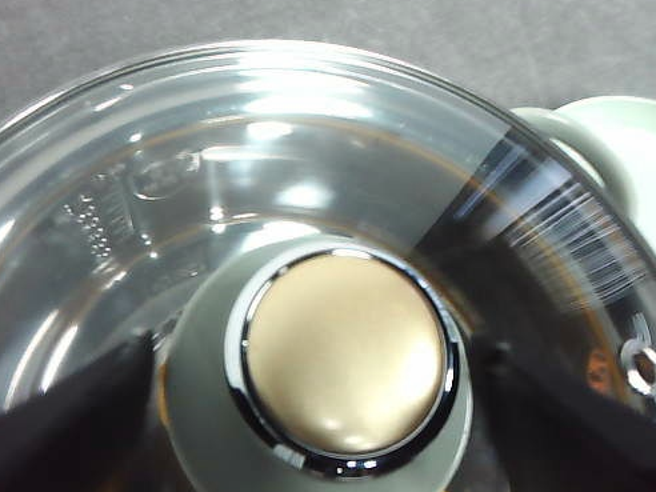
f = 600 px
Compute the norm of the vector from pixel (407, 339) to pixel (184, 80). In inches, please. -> 5.2 in
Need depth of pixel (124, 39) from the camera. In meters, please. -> 0.371 m
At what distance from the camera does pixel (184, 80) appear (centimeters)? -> 20.8 cm
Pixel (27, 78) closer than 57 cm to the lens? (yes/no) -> Yes
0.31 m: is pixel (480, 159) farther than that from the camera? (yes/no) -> No
